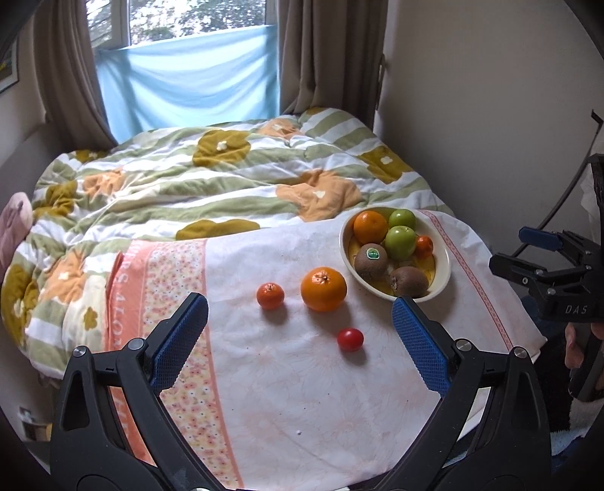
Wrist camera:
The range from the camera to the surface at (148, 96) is 101.7cm.
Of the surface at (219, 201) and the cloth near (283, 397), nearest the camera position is the cloth near (283, 397).
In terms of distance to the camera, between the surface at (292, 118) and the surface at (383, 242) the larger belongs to the surface at (292, 118).
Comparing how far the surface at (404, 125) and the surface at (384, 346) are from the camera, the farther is the surface at (404, 125).
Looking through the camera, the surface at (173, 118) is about 117.3cm away.
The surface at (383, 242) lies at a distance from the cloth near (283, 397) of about 27.7cm.
